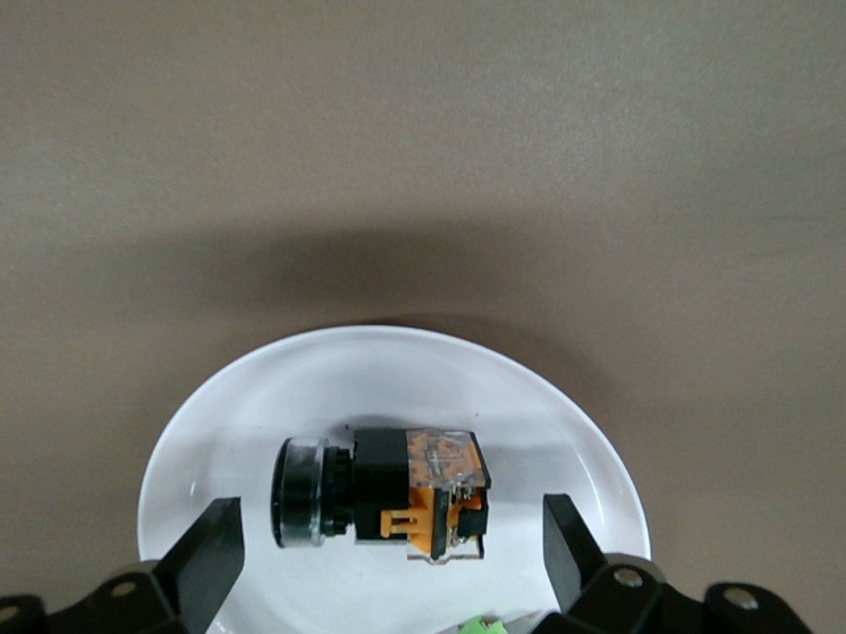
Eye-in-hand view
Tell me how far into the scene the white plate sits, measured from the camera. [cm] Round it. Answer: 19
